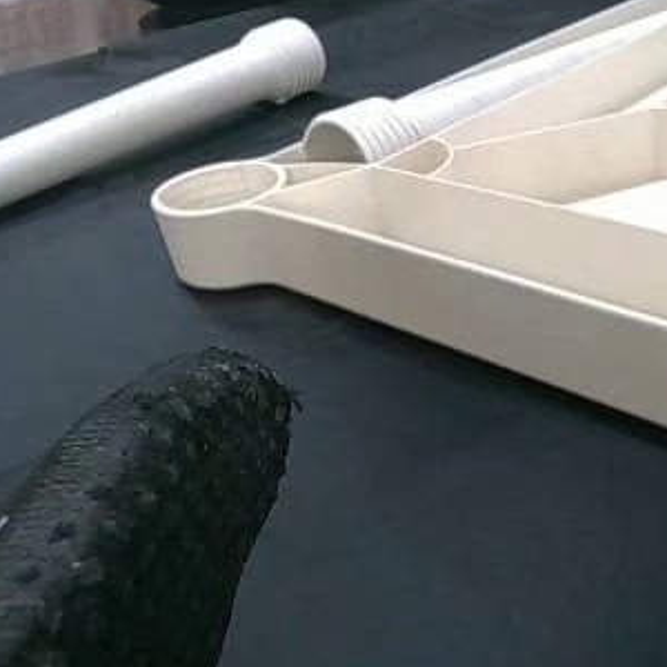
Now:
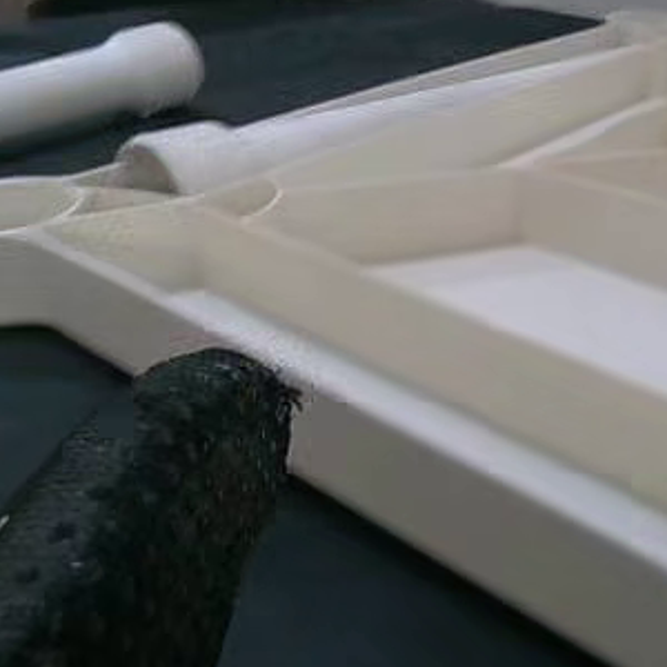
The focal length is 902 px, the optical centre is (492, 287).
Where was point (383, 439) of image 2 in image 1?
[602, 334]
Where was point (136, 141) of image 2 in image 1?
[320, 120]
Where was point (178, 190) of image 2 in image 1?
[364, 158]
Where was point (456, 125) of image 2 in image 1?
[584, 78]
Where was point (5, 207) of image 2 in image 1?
[220, 188]
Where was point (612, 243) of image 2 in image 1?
out of view
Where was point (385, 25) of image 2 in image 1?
out of view
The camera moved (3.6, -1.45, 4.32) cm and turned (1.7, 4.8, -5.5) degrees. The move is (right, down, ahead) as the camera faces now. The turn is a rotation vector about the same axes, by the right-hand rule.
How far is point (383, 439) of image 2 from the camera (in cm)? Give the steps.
Same point in image 1: (602, 334)
Lens distortion: small
With the camera's turn undone = (602, 334) rotated by (-1.7, -4.8, 5.5) degrees = (520, 367)
Shift in x = 520 - 383 = 137 px
Pixels from centre = 520 - 492 = 28 px
Depth = (focal length * move right - pixels from centre * move ahead) / shift = (902 * 3.6 - 28 * 4.32) / 137 = (3247.2 - 120.96) / 137 = 3126.24 / 137 = 22.8 cm
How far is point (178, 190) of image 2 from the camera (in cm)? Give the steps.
Same point in image 1: (364, 158)
Lens distortion: small
With the camera's turn undone = (364, 158) rotated by (-1.7, -4.8, 5.5) degrees = (299, 168)
Shift in x = 299 - 178 = 121 px
Pixels from centre = 299 - 492 = -193 px
Depth = (focal length * move right - pixels from centre * move ahead) / shift = (902 * 3.6 - (-193) * 4.32) / 121 = (3247.2 - (-833.76)) / 121 = 4080.96 / 121 = 33.7 cm
